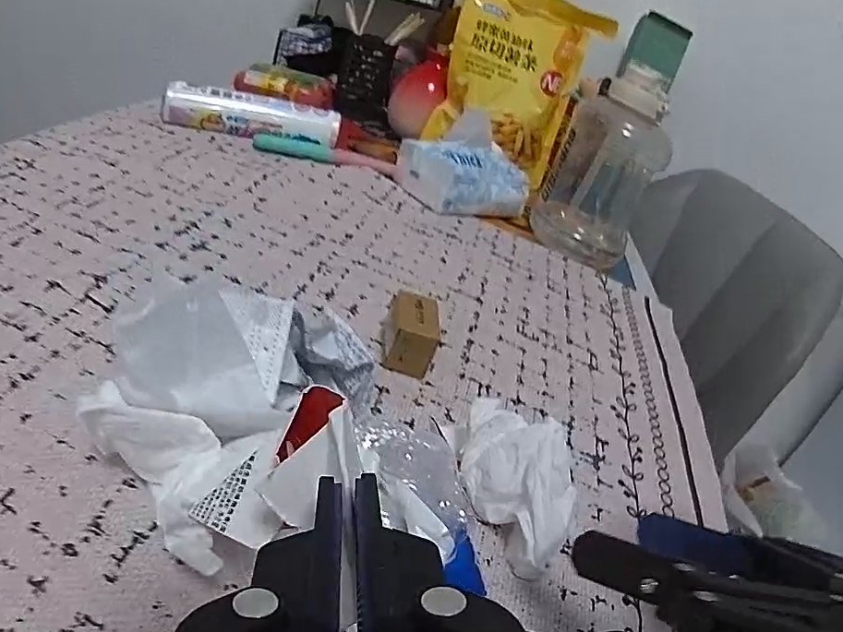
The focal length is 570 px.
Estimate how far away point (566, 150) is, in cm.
55.7
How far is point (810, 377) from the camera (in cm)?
96.1
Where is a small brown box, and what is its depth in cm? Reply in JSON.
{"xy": [411, 335], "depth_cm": 32.7}
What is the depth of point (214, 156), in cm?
54.6
